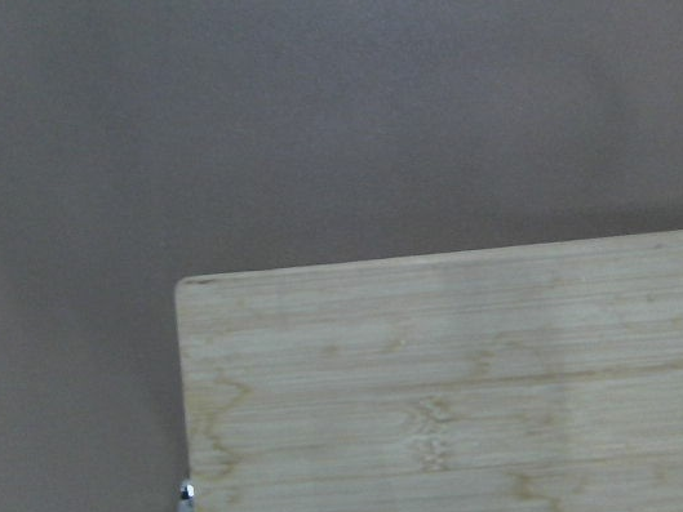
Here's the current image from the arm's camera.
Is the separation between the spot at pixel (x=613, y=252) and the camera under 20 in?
yes

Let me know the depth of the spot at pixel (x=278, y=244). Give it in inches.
7.7 in

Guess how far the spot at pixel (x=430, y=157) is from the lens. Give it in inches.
7.7 in

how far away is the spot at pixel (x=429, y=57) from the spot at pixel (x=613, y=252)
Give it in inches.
3.3 in

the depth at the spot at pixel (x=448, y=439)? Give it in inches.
6.9 in

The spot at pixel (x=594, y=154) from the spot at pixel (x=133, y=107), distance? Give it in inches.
6.0 in

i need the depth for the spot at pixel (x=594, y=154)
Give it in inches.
7.6 in

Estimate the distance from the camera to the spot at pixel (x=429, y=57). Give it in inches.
7.7 in

